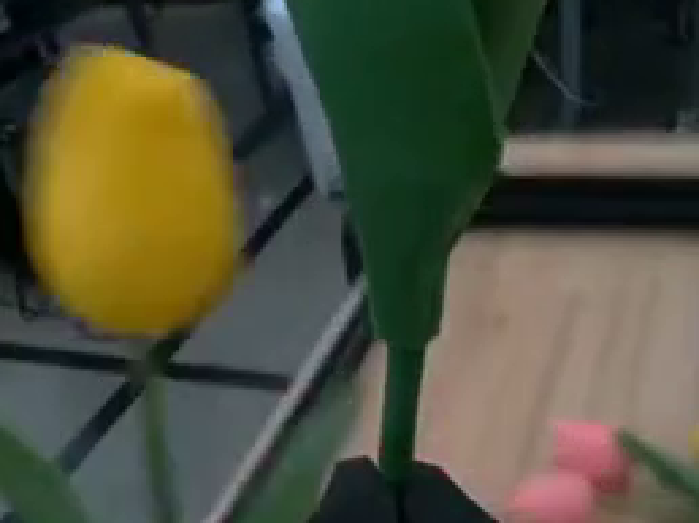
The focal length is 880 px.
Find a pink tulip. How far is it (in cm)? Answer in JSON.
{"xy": [586, 448], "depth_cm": 47.5}
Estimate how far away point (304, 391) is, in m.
0.58
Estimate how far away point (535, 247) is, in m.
0.71
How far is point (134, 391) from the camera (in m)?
2.15
